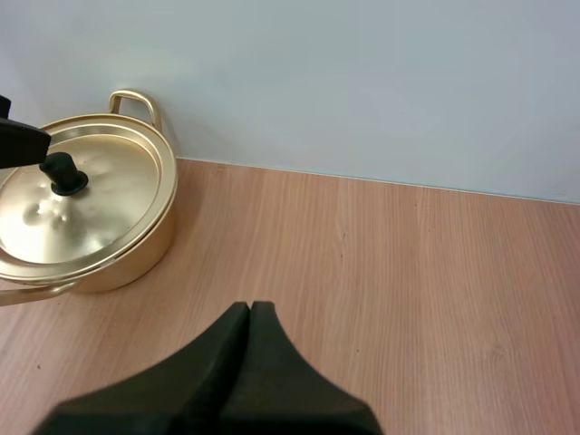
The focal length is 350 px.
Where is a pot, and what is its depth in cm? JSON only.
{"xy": [77, 236], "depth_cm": 25.9}
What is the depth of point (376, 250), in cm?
33.5
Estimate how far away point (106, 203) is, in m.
0.28
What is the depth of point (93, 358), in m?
0.28
